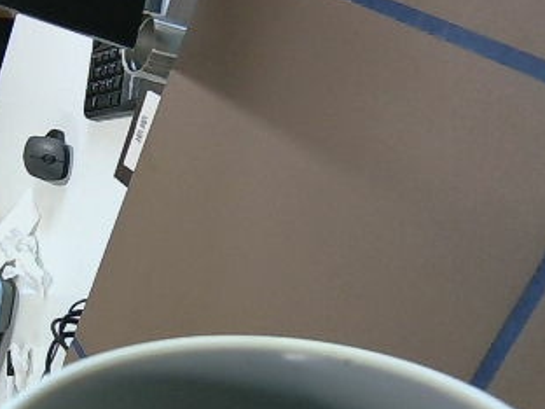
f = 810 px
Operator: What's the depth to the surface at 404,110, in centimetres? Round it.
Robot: It's about 50 cm away.
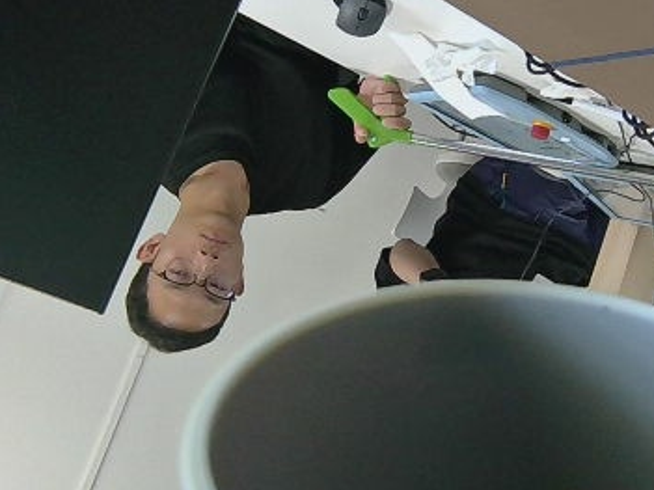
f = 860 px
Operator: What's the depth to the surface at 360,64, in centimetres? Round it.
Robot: It's about 140 cm away.
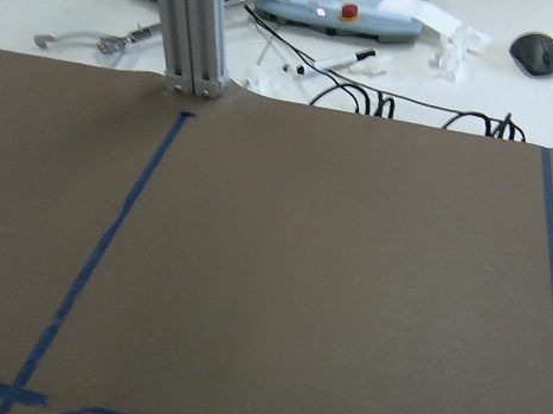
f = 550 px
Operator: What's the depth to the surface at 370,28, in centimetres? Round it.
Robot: It's about 93 cm away.
